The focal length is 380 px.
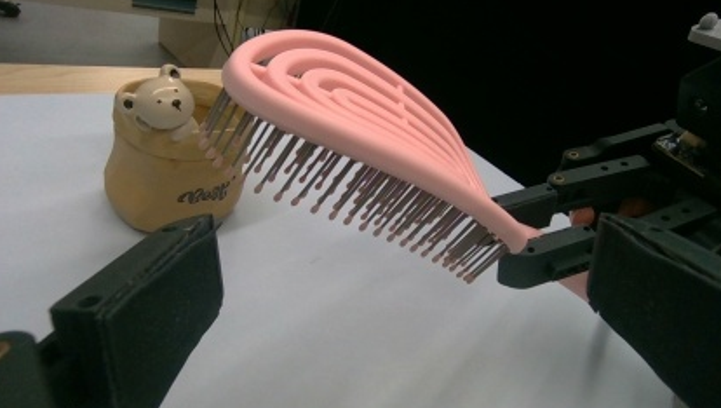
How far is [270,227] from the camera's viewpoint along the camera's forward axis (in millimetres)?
287

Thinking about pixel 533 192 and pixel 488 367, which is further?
pixel 488 367

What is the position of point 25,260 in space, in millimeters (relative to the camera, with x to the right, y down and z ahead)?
(-178, 30, 201)

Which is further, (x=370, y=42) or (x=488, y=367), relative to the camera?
(x=370, y=42)

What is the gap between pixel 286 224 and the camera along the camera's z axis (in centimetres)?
29.7

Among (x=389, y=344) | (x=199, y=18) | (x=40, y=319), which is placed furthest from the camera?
(x=199, y=18)

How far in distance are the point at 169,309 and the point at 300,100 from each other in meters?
0.057

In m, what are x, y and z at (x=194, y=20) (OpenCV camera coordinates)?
(-0.623, -0.689, 1.414)

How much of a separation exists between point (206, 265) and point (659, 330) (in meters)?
0.088

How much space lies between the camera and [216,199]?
0.817 ft

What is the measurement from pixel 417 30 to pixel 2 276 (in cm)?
143.9

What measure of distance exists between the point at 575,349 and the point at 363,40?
1.434m

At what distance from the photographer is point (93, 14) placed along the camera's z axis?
73.99 inches

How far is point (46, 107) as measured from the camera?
300 mm

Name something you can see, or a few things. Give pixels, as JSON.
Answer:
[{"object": "pink vented hairbrush", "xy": [361, 126]}]

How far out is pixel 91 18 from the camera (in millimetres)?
1838

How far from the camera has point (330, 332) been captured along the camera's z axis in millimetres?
234

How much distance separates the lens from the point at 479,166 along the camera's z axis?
52.6cm
